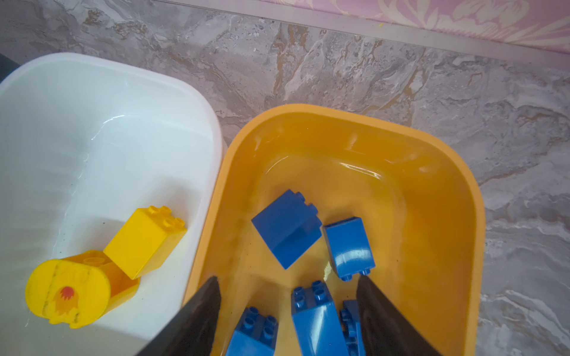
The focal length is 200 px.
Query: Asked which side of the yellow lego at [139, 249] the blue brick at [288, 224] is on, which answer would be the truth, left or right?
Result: right
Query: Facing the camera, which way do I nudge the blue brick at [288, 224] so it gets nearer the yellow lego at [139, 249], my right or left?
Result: right
